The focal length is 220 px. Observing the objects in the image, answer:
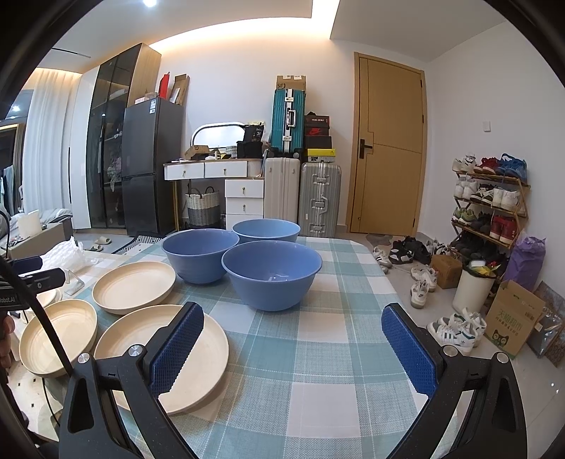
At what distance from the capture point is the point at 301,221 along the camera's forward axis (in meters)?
2.303

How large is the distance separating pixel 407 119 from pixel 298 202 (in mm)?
1801

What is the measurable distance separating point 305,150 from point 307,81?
0.970 m

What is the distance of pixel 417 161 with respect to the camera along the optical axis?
2234 millimetres

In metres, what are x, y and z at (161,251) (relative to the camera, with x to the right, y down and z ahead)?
(-0.421, 0.022, 0.615)

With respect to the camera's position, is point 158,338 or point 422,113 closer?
point 158,338

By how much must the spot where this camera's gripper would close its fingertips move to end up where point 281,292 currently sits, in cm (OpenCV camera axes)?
(-1.7, 3.9, 20.3)

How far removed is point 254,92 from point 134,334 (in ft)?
8.858

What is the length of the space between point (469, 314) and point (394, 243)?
51.50 inches

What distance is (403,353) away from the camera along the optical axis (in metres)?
0.081

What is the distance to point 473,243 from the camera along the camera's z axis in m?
1.328

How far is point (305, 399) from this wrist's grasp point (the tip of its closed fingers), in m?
0.175

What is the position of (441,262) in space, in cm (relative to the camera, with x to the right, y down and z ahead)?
(112.9, 13.5, 134.7)

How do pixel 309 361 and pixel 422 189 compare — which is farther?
pixel 422 189

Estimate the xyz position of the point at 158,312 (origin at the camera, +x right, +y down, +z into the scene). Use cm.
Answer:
(-23.2, 11.8, 31.5)

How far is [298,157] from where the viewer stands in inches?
87.85

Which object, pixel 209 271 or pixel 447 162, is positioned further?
pixel 447 162

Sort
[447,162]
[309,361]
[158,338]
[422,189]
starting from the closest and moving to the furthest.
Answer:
[158,338] → [309,361] → [447,162] → [422,189]

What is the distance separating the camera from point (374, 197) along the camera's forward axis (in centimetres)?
244.3

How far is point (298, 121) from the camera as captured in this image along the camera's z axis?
6.884ft

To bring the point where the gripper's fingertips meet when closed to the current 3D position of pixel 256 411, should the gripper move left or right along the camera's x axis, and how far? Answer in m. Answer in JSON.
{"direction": "left", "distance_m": 0.041}

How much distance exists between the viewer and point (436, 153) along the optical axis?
76.83 inches

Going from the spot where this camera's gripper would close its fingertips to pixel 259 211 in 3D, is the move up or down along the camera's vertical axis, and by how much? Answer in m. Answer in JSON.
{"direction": "up", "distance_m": 0.387}

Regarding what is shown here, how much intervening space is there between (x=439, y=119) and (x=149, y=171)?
329.4cm

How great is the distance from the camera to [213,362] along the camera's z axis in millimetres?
253

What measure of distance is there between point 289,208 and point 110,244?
2149 millimetres

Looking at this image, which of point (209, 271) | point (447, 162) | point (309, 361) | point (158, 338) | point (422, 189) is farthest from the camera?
point (422, 189)
